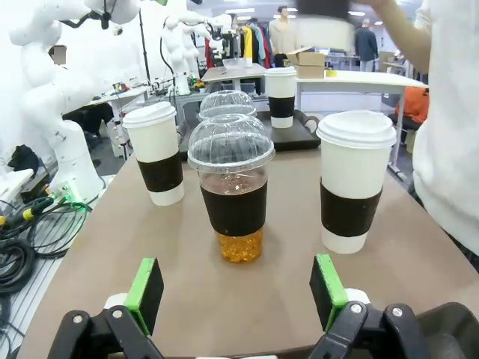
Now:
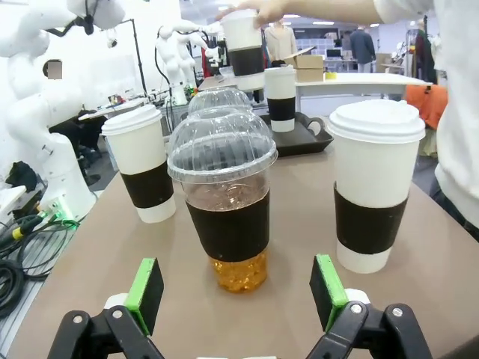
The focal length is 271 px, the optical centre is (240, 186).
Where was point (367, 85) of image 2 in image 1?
[366, 84]
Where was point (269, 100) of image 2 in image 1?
[269, 98]
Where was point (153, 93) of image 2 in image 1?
[156, 81]
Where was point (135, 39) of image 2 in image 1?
[140, 28]
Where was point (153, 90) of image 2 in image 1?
[156, 78]
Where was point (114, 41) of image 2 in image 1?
[120, 29]
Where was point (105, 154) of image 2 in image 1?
[106, 140]
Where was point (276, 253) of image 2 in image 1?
[271, 234]
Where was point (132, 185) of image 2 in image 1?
[147, 172]
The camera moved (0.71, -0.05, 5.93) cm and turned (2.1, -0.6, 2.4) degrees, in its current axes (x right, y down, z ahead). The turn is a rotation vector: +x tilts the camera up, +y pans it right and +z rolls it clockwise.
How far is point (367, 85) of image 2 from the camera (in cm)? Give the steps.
In image 1: (366, 84)
Lens distortion: too large to triangulate
Depth: about 168.0 cm
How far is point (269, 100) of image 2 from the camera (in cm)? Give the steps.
In image 1: (269, 98)
Lens distortion: small
Without the rotation = (269, 98) rotated by (-2.1, 0.6, -2.4) degrees = (268, 108)
Shift in y = 108 - 100 = 8 px, too small to triangulate
Depth: about 67.5 cm
